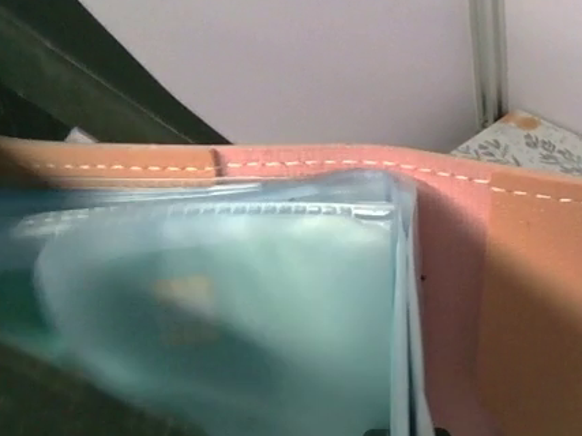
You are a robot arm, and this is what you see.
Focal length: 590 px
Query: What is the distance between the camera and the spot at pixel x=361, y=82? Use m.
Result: 0.635 meters
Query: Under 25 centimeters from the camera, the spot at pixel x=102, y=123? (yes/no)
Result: yes
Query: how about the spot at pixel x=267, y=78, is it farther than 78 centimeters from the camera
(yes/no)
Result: no
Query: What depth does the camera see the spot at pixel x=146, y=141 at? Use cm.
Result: 10.5 centimeters
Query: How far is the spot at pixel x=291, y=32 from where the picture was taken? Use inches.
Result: 22.4 inches
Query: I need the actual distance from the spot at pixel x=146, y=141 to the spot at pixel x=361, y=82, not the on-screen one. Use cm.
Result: 55.6 centimeters
